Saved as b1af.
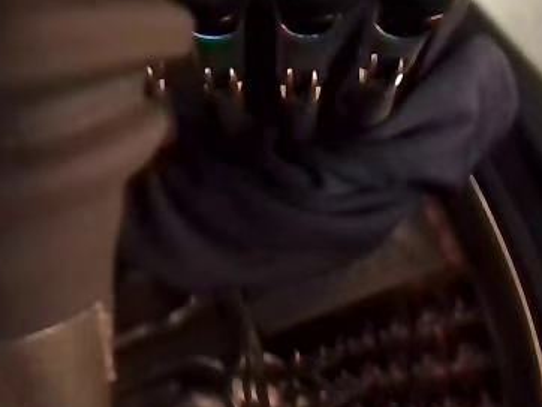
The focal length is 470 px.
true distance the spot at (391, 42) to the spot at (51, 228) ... 7 centimeters.
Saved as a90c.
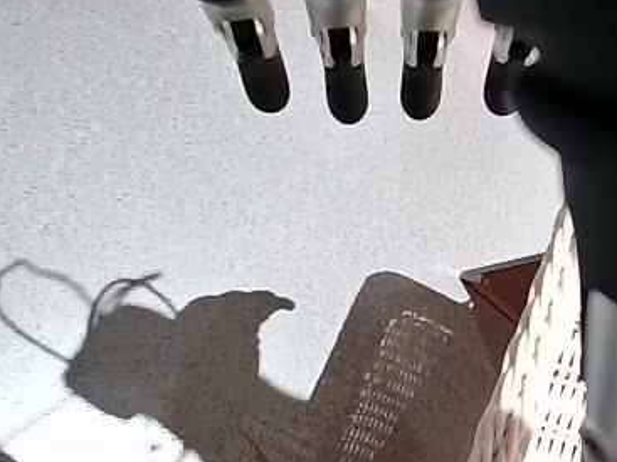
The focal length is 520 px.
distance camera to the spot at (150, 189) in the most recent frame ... 56 centimeters.
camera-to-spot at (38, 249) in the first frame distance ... 6 centimeters.
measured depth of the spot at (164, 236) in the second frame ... 54 centimeters.
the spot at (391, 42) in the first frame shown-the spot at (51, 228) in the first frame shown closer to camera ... The spot at (51, 228) in the first frame shown.
